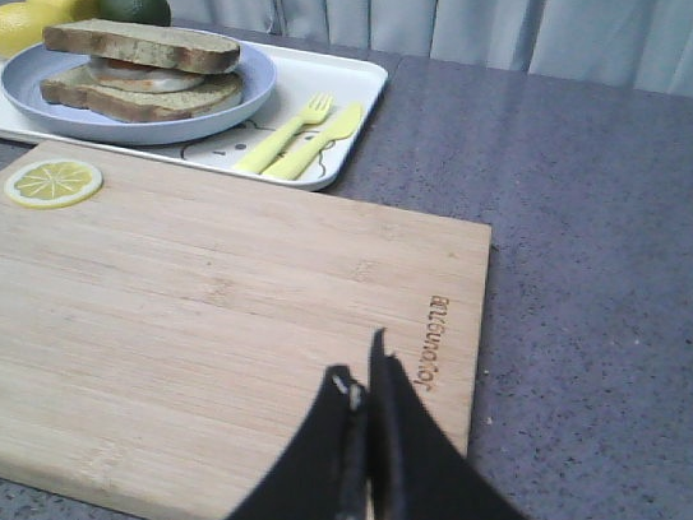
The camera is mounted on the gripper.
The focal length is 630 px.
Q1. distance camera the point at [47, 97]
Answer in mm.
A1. about 522 mm

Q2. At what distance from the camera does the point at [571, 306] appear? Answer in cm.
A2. about 38.2 cm

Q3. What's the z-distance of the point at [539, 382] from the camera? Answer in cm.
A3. about 33.1 cm

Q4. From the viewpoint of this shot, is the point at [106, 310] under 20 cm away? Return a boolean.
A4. false

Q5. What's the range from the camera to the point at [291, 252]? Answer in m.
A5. about 0.378 m

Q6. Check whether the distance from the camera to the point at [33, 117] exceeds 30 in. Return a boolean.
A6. false

